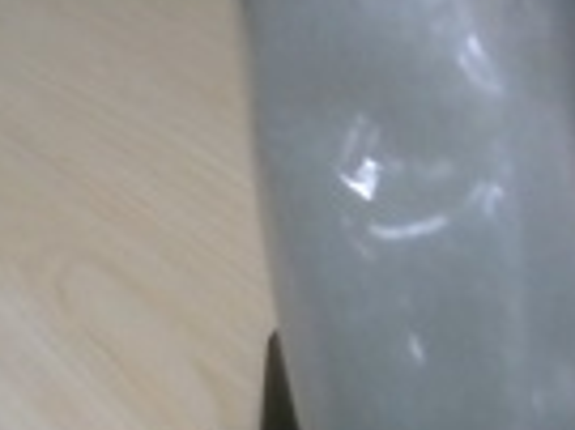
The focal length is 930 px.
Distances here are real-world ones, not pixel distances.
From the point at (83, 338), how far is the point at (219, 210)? Straight line: 11.5 cm.
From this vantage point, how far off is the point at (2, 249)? Roughly 32.2 cm.
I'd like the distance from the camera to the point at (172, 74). Estimated at 53.1 cm.
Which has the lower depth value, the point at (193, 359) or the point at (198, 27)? the point at (193, 359)
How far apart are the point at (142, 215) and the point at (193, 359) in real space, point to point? I'd say 9.8 cm.
